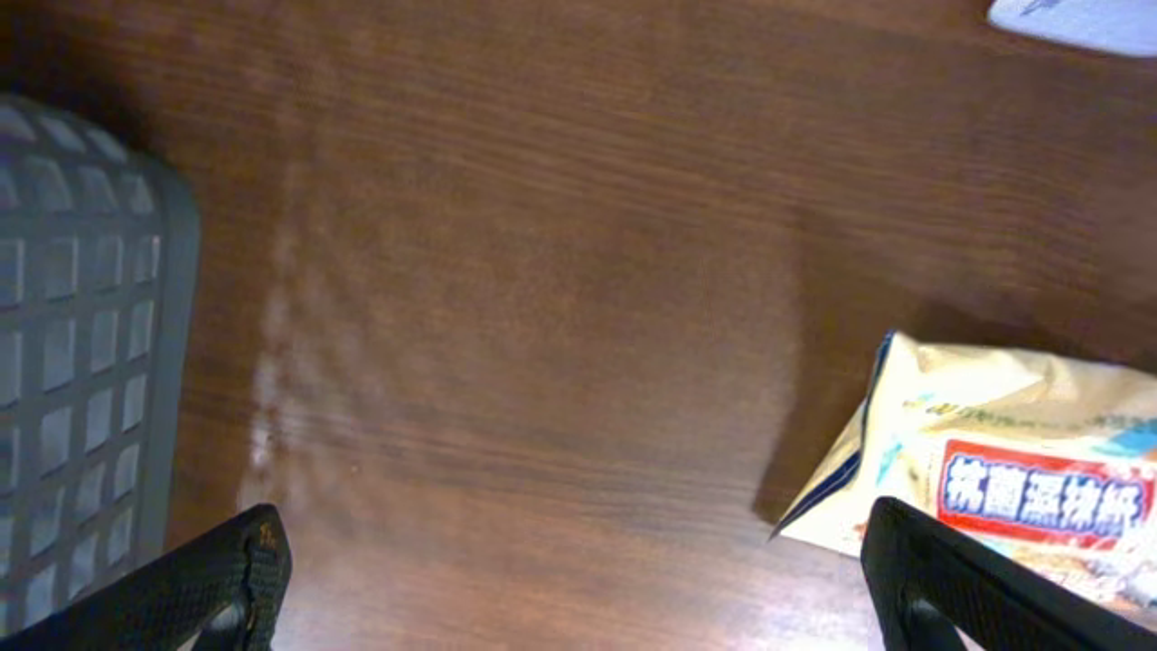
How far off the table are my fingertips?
8.7 inches
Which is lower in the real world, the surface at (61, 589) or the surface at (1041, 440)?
The surface at (1041, 440)
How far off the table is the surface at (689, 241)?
0.0 inches
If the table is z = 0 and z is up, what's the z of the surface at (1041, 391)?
0.8 inches
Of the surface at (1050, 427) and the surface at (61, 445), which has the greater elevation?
The surface at (61, 445)
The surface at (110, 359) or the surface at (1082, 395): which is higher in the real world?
The surface at (110, 359)
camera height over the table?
12.1 inches
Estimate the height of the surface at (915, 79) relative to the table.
0.0 inches
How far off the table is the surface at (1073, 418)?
1.0 inches
